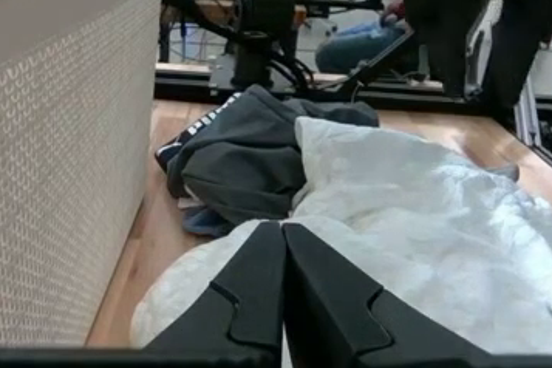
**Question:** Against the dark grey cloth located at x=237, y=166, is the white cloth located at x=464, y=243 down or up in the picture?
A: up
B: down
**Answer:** B

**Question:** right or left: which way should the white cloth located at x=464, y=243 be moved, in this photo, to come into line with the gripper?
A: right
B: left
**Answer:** B

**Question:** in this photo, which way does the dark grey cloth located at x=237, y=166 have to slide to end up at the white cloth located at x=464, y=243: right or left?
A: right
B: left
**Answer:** A

